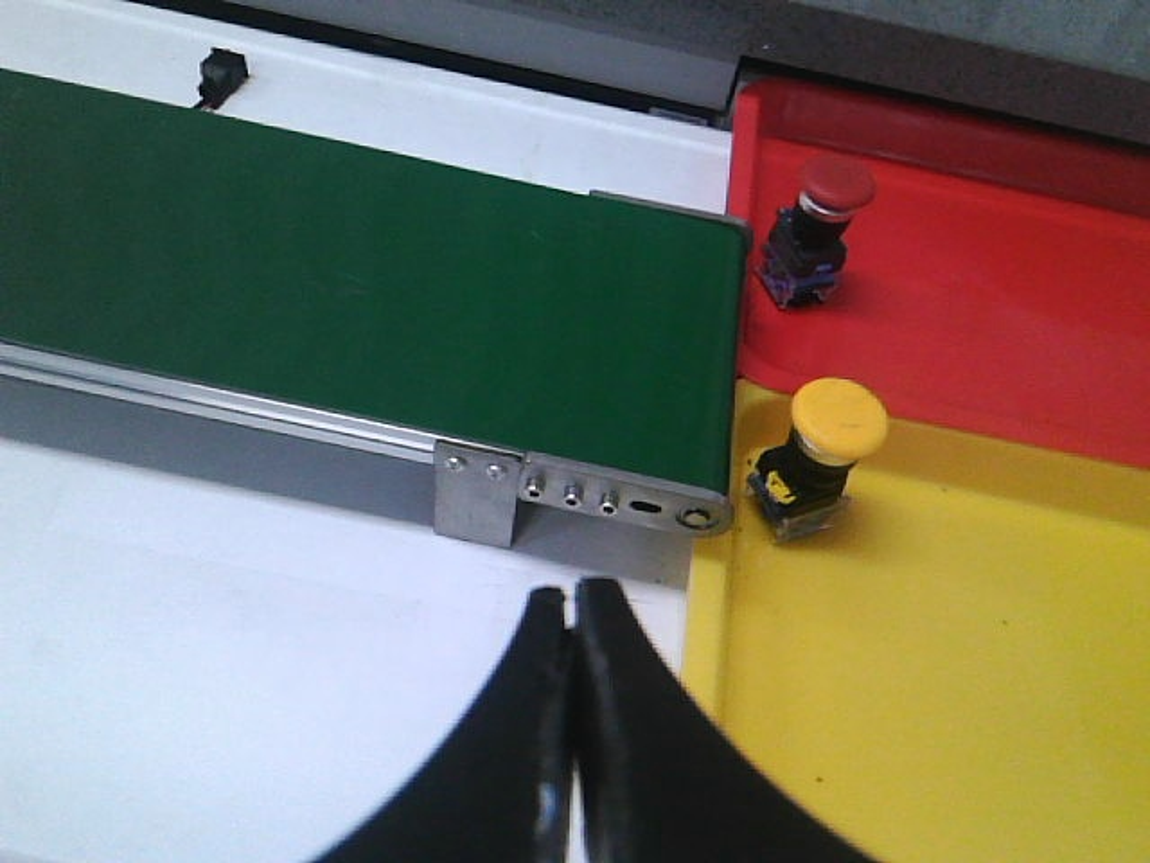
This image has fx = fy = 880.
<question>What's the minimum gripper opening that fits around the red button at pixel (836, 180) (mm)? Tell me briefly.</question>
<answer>Somewhere near 35 millimetres.</answer>
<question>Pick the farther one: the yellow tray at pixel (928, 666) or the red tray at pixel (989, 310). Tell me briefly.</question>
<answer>the red tray</answer>
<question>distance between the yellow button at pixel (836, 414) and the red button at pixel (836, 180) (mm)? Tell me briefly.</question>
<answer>About 143 millimetres, straight-line.</answer>
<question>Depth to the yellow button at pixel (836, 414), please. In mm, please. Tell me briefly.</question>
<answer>Looks like 345 millimetres.</answer>
